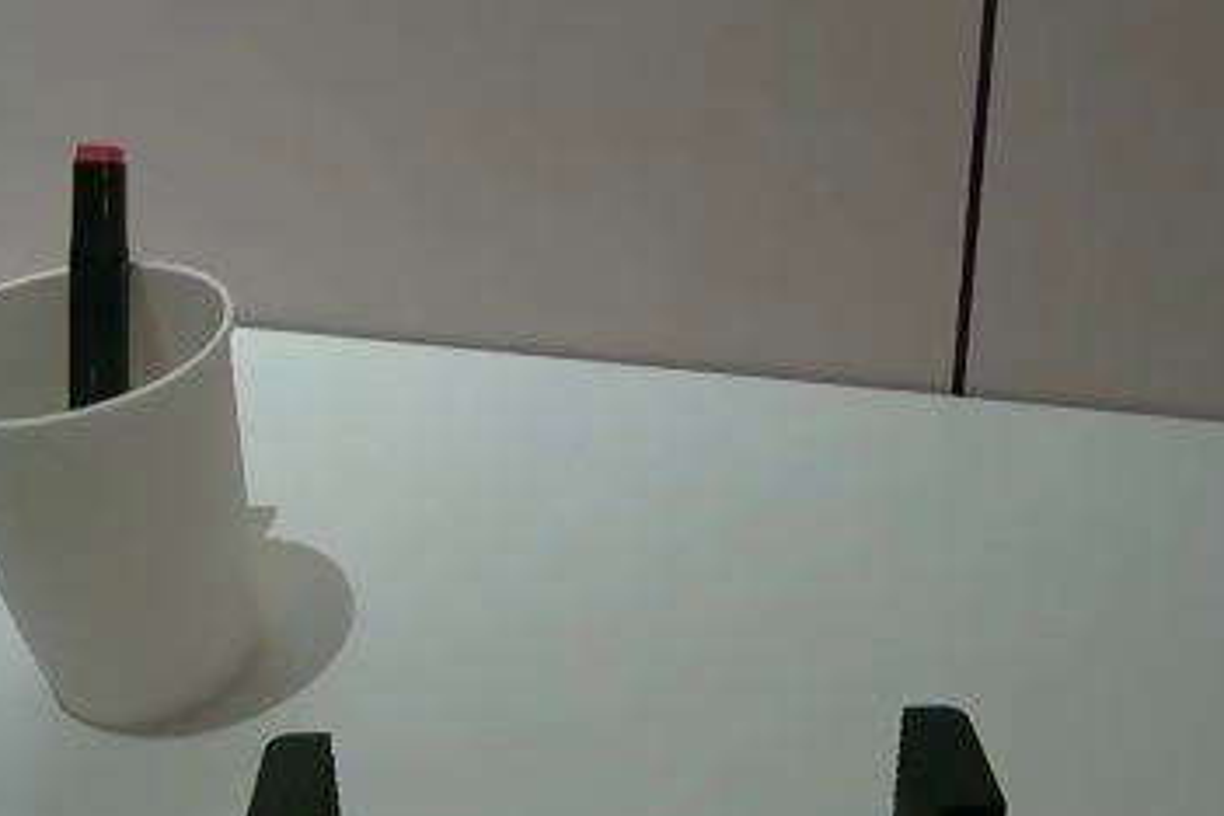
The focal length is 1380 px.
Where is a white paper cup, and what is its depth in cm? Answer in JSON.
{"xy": [109, 517], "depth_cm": 35.1}
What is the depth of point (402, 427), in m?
0.53
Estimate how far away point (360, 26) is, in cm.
52.0
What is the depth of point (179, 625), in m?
0.38
